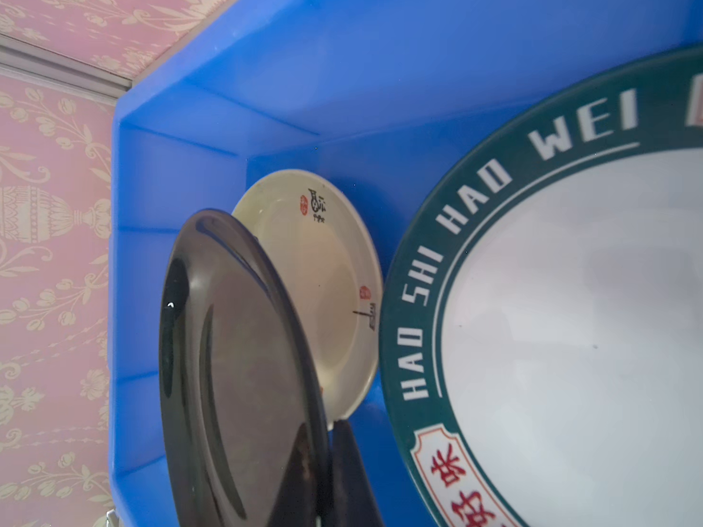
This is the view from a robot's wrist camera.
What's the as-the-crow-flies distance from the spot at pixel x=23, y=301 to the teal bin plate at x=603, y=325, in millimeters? 679
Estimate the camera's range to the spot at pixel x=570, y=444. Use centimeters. 12.2
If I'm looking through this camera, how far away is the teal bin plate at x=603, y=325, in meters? 0.117
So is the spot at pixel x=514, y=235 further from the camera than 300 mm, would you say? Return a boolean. False
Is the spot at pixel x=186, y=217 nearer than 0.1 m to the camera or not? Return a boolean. False
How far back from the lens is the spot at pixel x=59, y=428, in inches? 19.8
